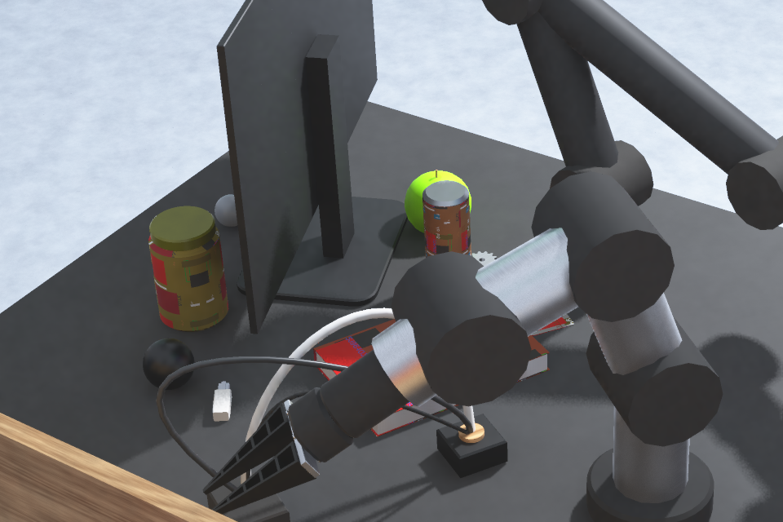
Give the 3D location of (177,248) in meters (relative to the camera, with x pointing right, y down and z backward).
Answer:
(-0.238, -0.014, -2.120)

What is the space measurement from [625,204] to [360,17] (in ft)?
2.533

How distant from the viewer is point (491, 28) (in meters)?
4.753

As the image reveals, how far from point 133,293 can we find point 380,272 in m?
0.294

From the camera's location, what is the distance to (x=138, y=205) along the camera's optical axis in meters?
4.159

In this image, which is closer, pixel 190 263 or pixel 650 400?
pixel 650 400

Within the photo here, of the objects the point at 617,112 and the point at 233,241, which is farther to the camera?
the point at 617,112

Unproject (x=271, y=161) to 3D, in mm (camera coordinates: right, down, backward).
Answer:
(-128, -107, -2037)

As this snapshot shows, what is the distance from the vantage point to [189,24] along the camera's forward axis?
486.4 centimetres

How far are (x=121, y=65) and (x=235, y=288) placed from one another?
8.336 ft

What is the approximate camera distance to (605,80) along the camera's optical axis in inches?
177.45

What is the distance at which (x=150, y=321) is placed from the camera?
86.99 inches

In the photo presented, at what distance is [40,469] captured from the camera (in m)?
1.572

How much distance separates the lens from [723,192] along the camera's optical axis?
407.9 cm

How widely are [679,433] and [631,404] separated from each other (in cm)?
6.9

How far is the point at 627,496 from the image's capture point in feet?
6.111

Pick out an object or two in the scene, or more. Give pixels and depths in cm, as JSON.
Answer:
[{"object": "plug", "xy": [222, 402], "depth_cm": 205.7}, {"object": "monitor", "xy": [303, 153], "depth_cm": 216.1}]

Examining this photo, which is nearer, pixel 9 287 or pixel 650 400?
pixel 650 400
